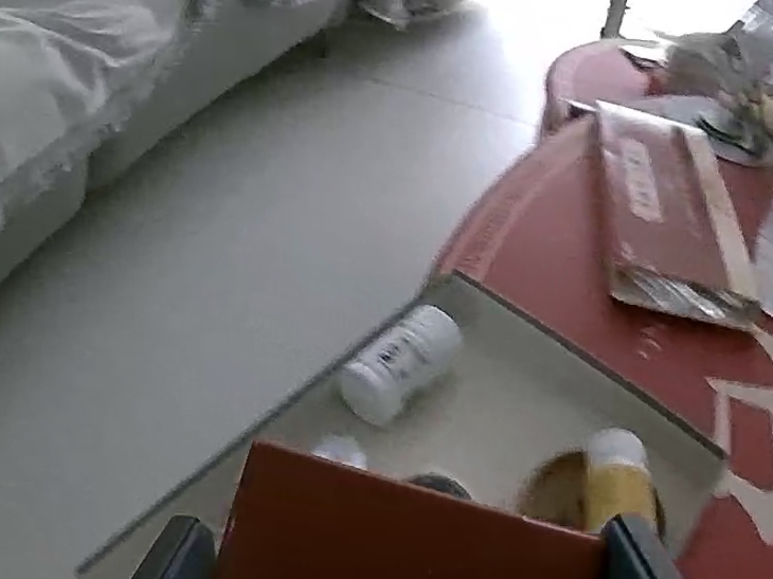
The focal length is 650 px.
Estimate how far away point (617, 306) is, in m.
0.45
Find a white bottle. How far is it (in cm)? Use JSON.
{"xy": [400, 367], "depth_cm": 34.7}
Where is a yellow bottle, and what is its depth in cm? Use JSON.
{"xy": [617, 484], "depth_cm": 29.5}
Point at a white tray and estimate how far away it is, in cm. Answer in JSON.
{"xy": [527, 367], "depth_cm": 39.8}
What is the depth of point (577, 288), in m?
0.46
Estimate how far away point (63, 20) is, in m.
0.72
